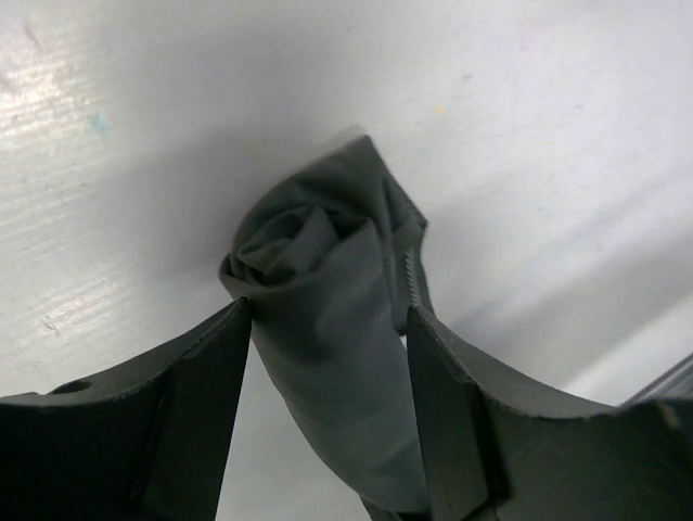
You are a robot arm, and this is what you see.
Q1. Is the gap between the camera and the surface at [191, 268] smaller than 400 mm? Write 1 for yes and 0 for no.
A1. 1

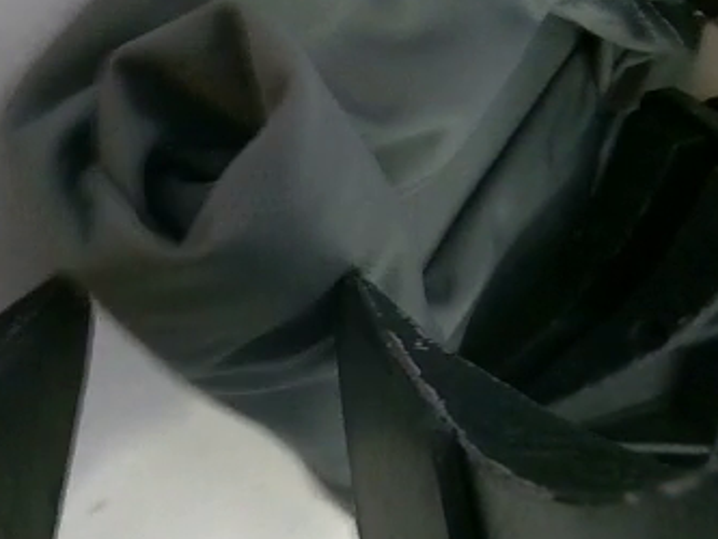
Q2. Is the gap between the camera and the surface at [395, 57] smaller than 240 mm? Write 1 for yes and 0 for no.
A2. 1

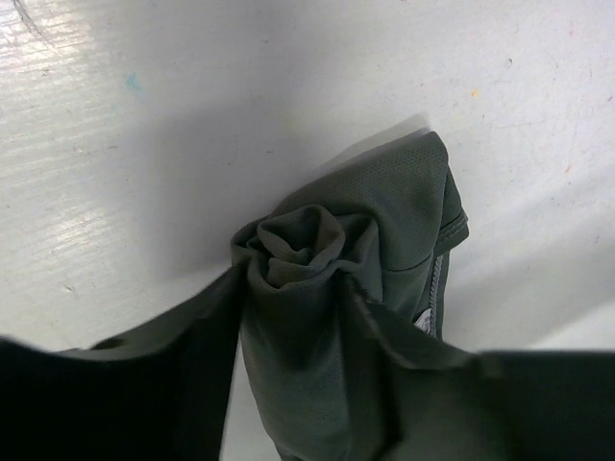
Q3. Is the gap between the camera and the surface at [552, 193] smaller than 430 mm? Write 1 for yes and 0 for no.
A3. 1

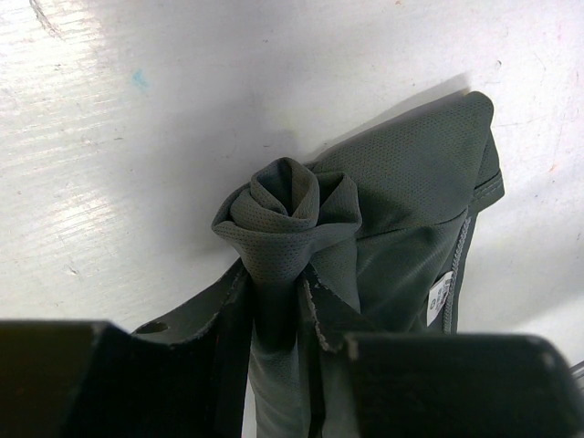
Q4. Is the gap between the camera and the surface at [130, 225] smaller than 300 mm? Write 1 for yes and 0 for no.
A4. 1

